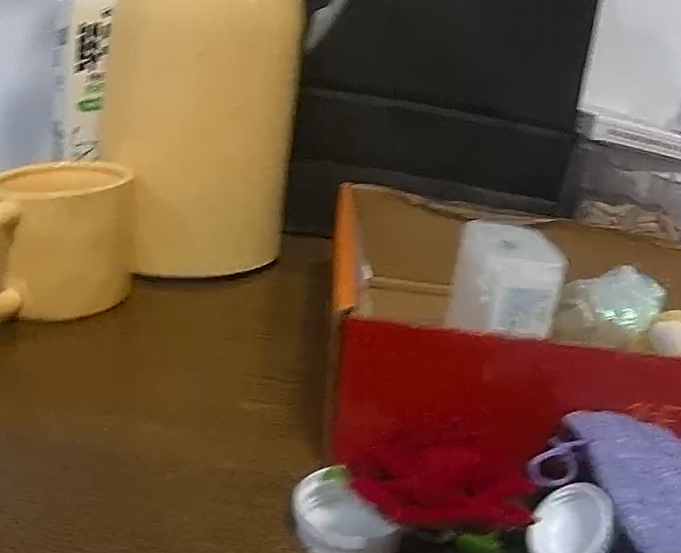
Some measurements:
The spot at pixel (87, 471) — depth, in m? 0.251 meters
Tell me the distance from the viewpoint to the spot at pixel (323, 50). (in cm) 55.4 centimeters
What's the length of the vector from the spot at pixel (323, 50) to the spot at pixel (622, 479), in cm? 45.1 centimeters
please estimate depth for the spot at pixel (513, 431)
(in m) 0.255 meters
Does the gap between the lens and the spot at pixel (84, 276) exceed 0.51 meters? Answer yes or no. no
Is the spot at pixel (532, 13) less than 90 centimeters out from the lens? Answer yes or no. yes
